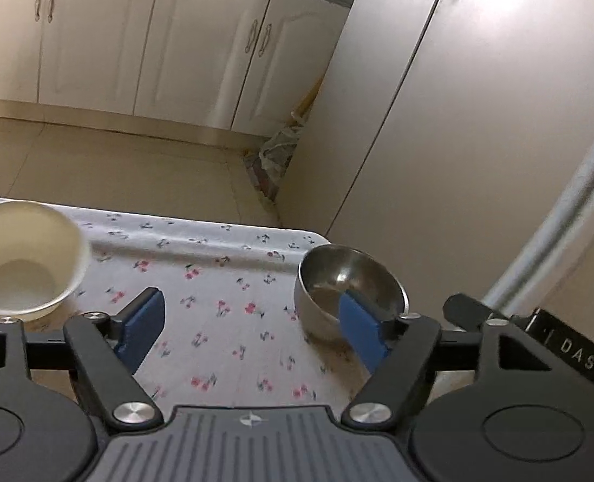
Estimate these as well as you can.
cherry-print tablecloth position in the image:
(223, 278)
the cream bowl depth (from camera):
246mm.
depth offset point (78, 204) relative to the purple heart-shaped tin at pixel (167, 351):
No purple heart-shaped tin visible.
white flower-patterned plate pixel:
No white flower-patterned plate in this image.
